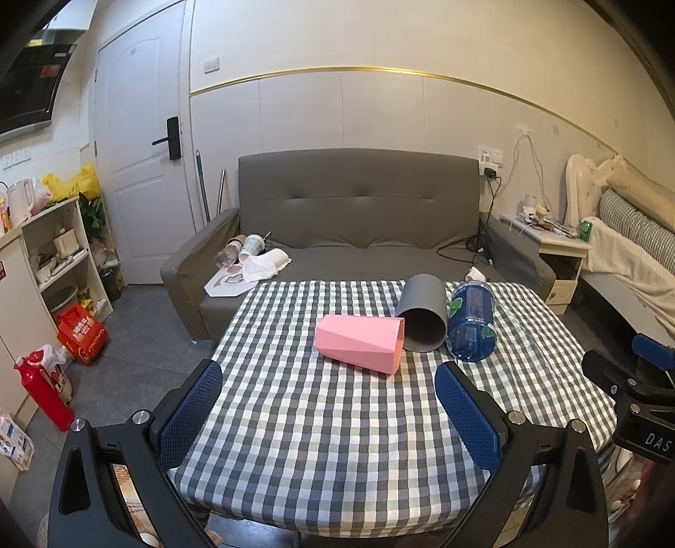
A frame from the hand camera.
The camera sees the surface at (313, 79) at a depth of 92.0 centimeters.
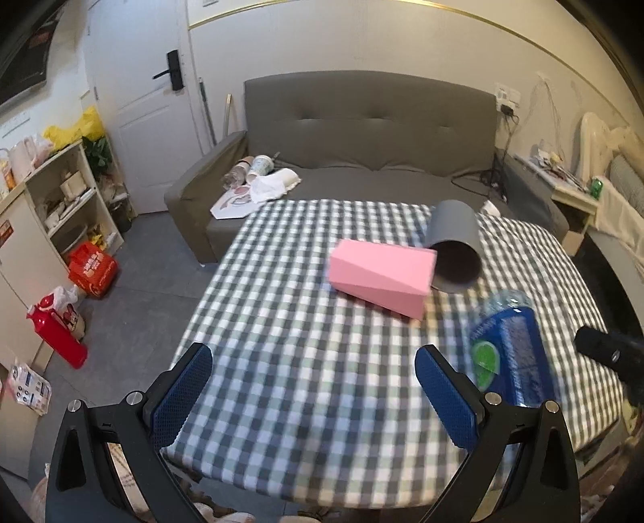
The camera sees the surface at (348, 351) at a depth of 20.7 centimeters.
